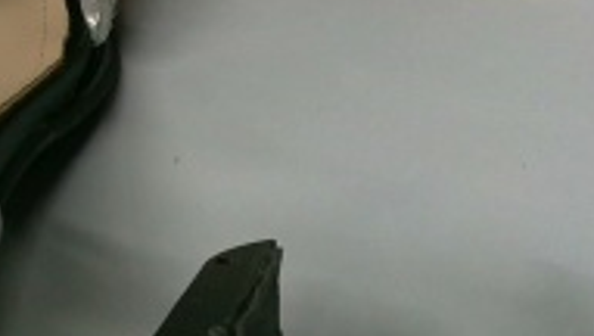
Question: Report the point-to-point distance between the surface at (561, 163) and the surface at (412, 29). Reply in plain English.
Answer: The distance separating the surface at (561, 163) and the surface at (412, 29) is roughly 5.6 centimetres.

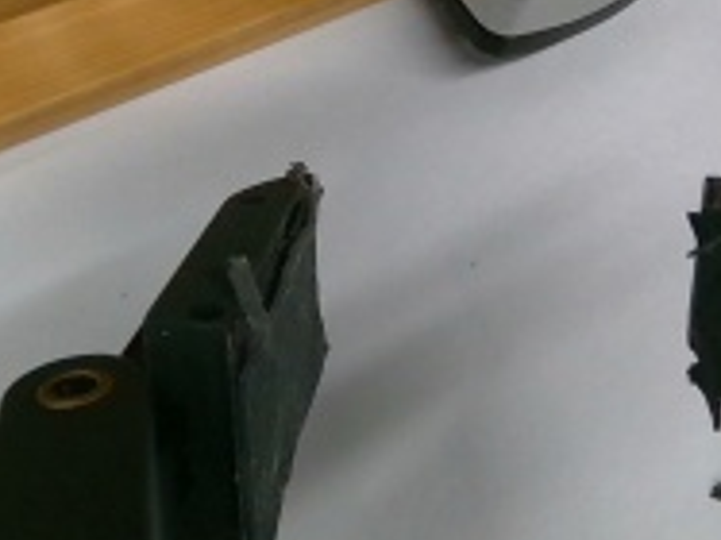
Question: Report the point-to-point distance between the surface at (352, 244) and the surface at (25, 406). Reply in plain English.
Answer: The distance separating the surface at (352, 244) and the surface at (25, 406) is roughly 9.8 centimetres.

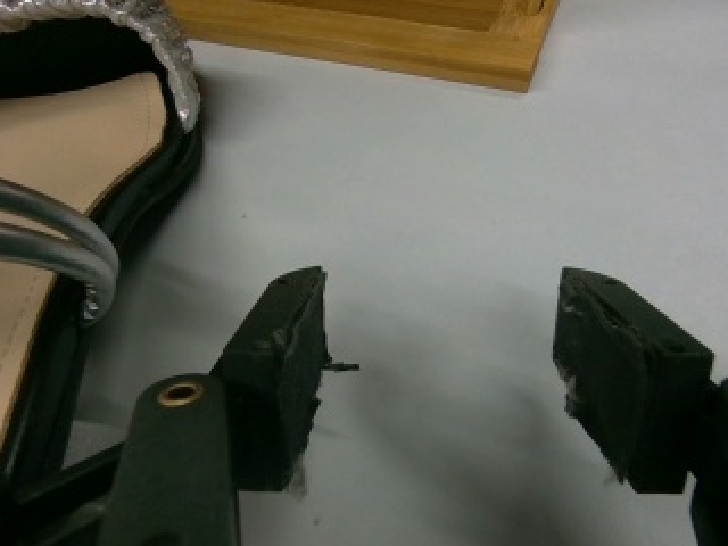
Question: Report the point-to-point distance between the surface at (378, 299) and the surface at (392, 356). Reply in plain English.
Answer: The distance separating the surface at (378, 299) and the surface at (392, 356) is roughly 1.7 centimetres.

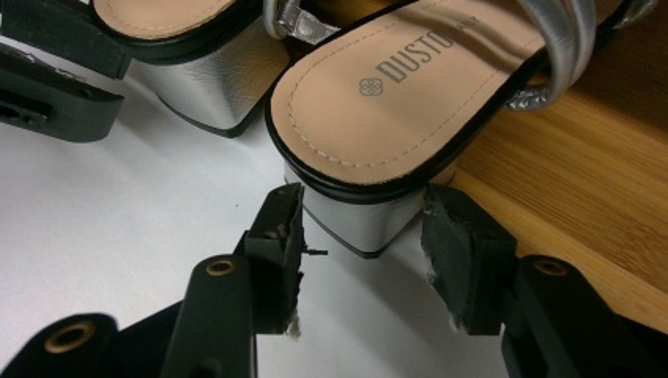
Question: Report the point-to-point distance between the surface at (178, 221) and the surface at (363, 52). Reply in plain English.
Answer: The distance separating the surface at (178, 221) and the surface at (363, 52) is roughly 11.1 centimetres.

